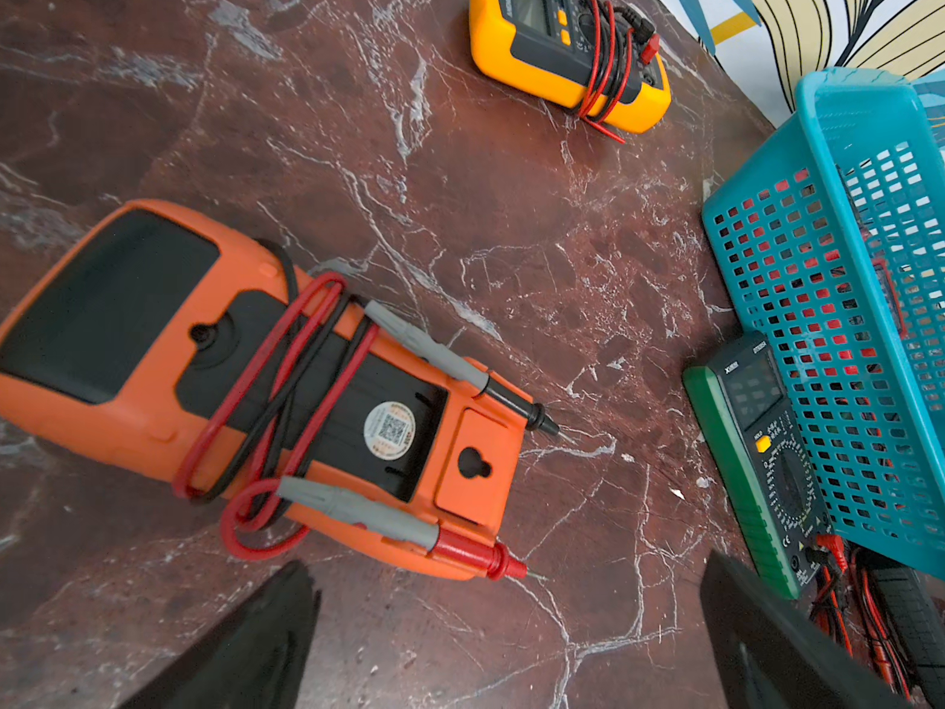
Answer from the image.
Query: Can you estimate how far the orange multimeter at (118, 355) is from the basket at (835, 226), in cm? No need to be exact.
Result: roughly 35 centimetres
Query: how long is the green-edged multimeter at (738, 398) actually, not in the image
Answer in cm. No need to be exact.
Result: roughly 17 centimetres
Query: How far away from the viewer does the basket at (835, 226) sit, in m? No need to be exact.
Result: roughly 0.26 metres
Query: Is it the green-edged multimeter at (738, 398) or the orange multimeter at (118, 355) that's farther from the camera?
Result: the green-edged multimeter
